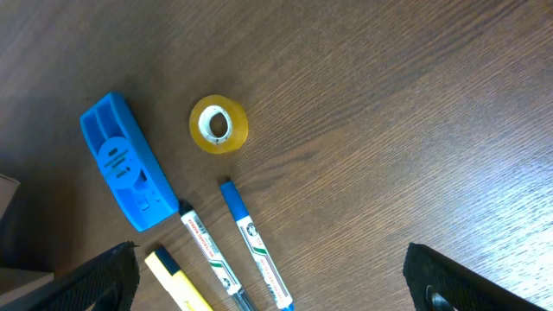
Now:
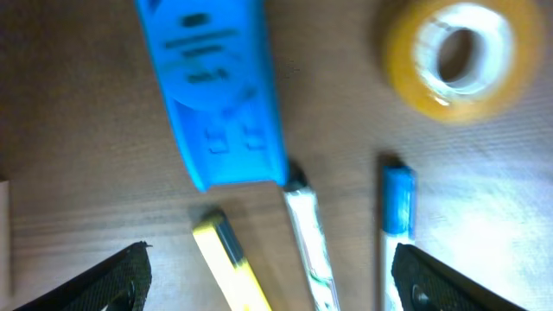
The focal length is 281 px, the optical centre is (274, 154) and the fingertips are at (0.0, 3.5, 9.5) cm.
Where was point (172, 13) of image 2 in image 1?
[104, 152]
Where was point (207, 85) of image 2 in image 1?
[124, 176]
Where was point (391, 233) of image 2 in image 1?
[238, 220]
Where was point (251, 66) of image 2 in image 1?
[137, 161]
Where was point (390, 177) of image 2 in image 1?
[222, 189]
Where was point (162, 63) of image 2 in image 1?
[105, 174]
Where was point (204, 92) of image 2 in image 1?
[124, 179]
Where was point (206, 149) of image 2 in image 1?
[140, 208]
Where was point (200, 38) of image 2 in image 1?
[116, 158]
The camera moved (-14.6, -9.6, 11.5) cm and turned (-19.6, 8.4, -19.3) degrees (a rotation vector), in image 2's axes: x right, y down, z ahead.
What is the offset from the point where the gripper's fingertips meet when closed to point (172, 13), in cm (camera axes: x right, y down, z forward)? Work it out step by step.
In image 1: (104, 152)
Lens distortion: small
Corrected for the turn = (104, 152) rotated by (19.6, -8.4, 19.3) degrees = (50, -33)
Disparity in x = 50 - 172 = -122 px
Pixels from centre = 50 - 274 = -224 px
Depth = (focal length * move right - pixels from centre * move ahead) / disparity = (281 * (-14.6) - (-224) * 11.5) / (-122) = (-4102.6 - (-2576)) / (-122) = -1526.6 / (-122) = 12.5 cm
Right of the camera = (x - centre x) * depth / focal length = (172 - 274) * 12.5 / 281 = -4.5 cm
Down from the camera = (y - centre y) * depth / focal length = (13 - 154) * 12.5 / 281 = -6.3 cm
Offset = (right, down, depth) - fingertips = (-4.5, -6.3, 12.5) - (0.0, 3.5, 9.5) = (-4.5, -9.8, 3.0) cm
Would the fingertips close on that exact spot? no
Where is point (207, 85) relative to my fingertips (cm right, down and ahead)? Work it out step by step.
In image 1: (124, 176)
Lens distortion: small
Corrected for the turn = (124, 176) rotated by (19.6, -8.4, 19.3) degrees = (73, 8)
Disparity in x = 73 - 207 = -134 px
Pixels from centre = 73 - 274 = -201 px
Depth = (focal length * move right - pixels from centre * move ahead) / disparity = (281 * (-14.6) - (-201) * 11.5) / (-134) = (-4102.6 - (-2311.5)) / (-134) = -1791.1 / (-134) = 13.4 cm
Right of the camera = (x - centre x) * depth / focal length = (207 - 274) * 13.4 / 281 = -3.2 cm
Down from the camera = (y - centre y) * depth / focal length = (85 - 154) * 13.4 / 281 = -3.3 cm
Offset = (right, down, depth) - fingertips = (-3.2, -3.3, 13.4) - (0.0, 3.5, 9.5) = (-3.2, -6.8, 3.9) cm
Would the fingertips close on that exact spot? no
